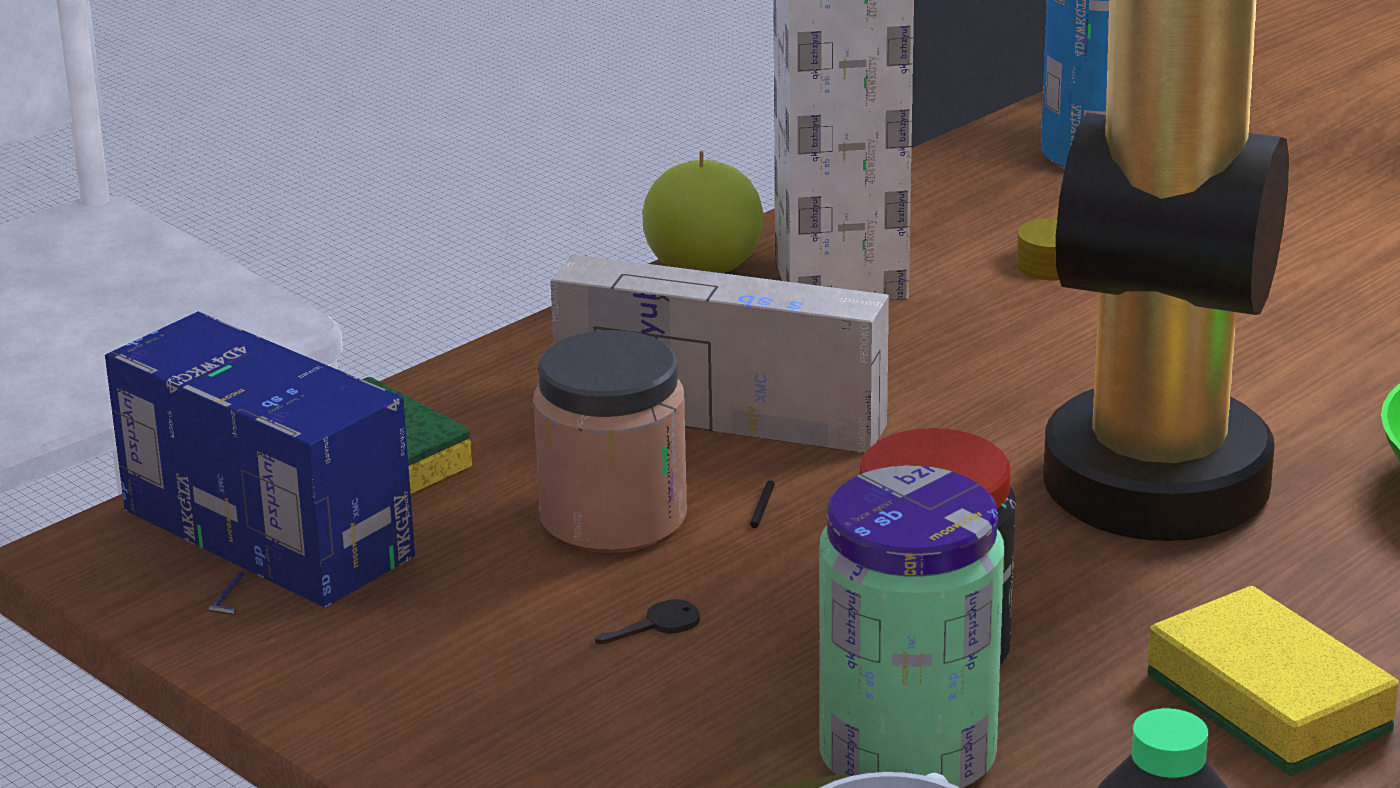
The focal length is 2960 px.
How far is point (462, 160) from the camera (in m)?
4.07
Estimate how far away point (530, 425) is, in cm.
168.2
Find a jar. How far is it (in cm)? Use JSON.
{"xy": [910, 625], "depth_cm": 130.8}
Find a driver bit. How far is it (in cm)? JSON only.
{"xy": [762, 504], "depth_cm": 159.1}
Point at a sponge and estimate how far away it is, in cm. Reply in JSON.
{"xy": [1272, 679], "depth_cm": 138.9}
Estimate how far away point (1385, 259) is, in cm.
185.1
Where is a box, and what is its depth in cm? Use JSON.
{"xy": [746, 346], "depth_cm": 163.8}
